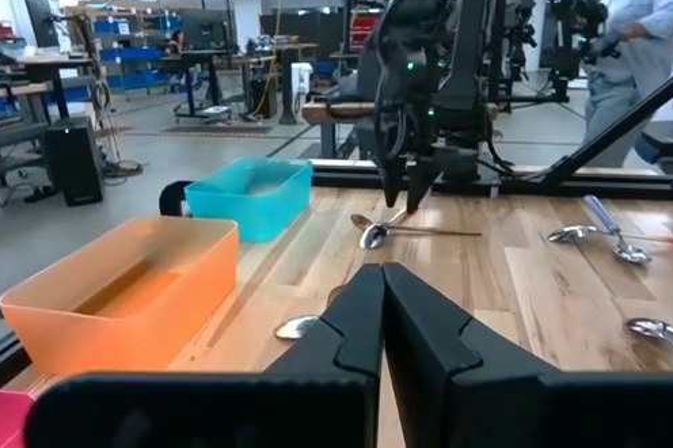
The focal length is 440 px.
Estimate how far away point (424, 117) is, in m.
0.506
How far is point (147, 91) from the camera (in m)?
5.579
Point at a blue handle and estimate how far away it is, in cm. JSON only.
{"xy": [593, 202], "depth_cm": 59.0}
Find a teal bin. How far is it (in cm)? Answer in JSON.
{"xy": [228, 198], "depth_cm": 56.4}
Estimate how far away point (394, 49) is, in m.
0.461
